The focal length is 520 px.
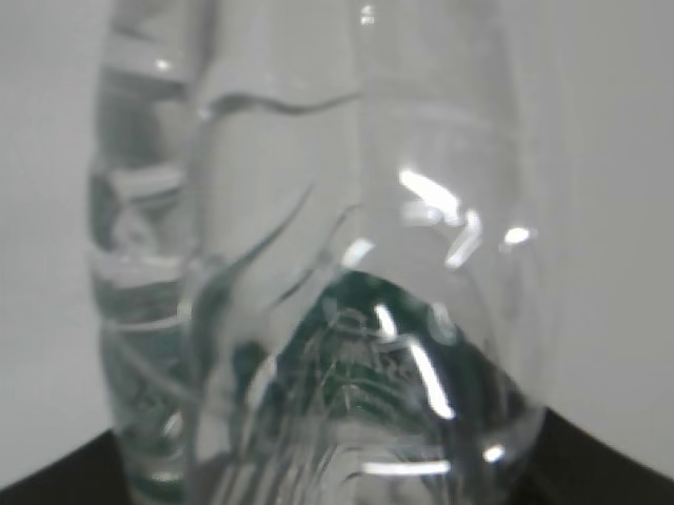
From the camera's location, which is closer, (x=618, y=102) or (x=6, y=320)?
(x=6, y=320)

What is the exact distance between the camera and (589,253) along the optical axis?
0.33m

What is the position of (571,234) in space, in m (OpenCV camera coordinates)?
(0.148, 0.000, 0.332)

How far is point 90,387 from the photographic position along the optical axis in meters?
0.32

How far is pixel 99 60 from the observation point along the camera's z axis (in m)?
0.30

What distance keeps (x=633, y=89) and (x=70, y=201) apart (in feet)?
1.16

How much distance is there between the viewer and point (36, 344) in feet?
0.92

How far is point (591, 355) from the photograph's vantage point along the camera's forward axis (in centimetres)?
31.4

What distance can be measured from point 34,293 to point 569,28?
1.214 feet

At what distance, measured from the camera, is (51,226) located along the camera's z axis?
0.28 metres

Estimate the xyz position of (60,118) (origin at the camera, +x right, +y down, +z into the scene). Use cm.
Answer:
(-14.7, -6.1, 27.5)

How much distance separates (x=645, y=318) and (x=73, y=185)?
34.1 cm

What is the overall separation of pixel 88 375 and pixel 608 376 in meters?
0.32

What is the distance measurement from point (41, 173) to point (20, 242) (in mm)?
37

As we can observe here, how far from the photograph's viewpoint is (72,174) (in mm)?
287

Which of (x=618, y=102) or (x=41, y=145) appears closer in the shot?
(x=41, y=145)

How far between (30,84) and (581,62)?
0.33 m

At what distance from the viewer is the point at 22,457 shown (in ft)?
0.91

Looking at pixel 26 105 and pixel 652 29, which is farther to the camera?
pixel 652 29

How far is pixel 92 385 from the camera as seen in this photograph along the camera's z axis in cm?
32.6

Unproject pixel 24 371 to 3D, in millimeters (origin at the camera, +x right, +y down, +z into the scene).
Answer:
(-165, 73, 273)
